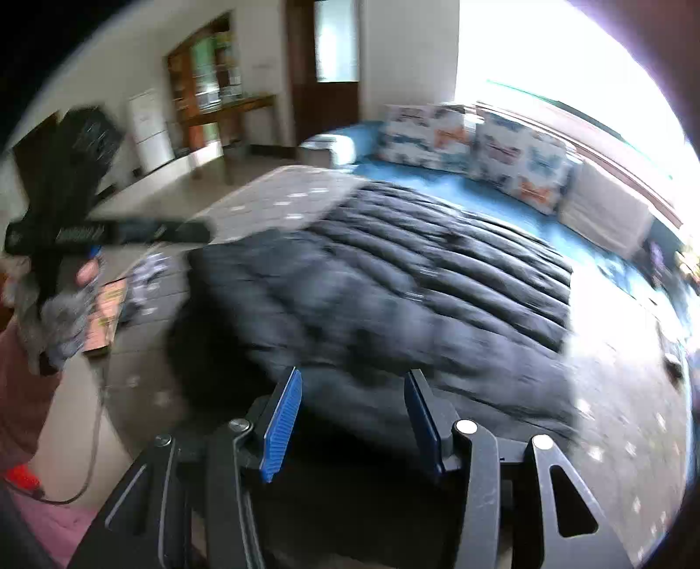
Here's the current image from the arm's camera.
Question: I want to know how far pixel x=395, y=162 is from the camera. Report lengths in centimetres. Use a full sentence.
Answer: The distance from the camera to pixel x=395, y=162 is 149.4 centimetres.

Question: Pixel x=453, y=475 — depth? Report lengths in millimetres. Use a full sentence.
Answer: From the lens, pixel x=453, y=475 is about 61 millimetres away.

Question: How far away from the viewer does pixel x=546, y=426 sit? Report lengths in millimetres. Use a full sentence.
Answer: Pixel x=546, y=426 lies at roughly 176 millimetres from the camera.

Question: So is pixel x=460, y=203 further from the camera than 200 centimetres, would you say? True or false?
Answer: False

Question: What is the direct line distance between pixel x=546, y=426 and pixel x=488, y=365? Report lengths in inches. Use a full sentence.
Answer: The straight-line distance between pixel x=546, y=426 and pixel x=488, y=365 is 3.3 inches.

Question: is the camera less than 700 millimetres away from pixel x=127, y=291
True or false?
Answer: True

